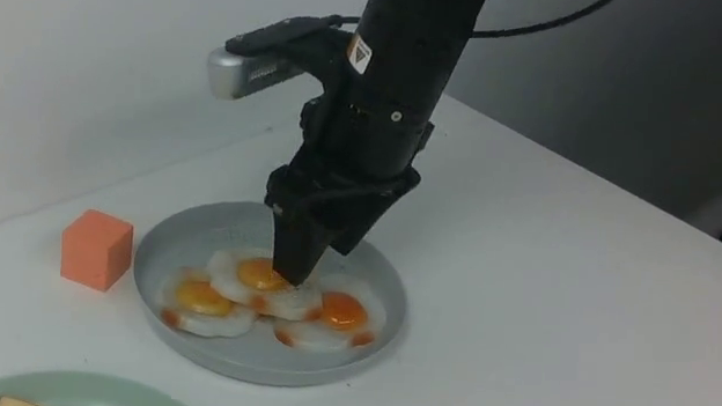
### between the point at (x=184, y=271) and the point at (x=624, y=112) which is further from camera
the point at (x=624, y=112)

### What's the distance between the point at (x=44, y=317) and the point at (x=396, y=235)? [centimeters] No need to be exact. Spell it out.
twenty-nine centimetres

### Need depth of the point at (x=603, y=334) from the camera. [centimeters] No need to be exact. Spell it out.
seventy-six centimetres

### Camera-to-point at (x=22, y=123) range? [centimeters] No need to be exact. Spell it out.
sixty-nine centimetres

### Given the point at (x=44, y=317) and the point at (x=396, y=235), return the one closer to the camera.
the point at (x=44, y=317)

### How distant is the point at (x=184, y=271) from the point at (x=22, y=123)? [centimeters] No need to be exact. Spell it out.
fifteen centimetres

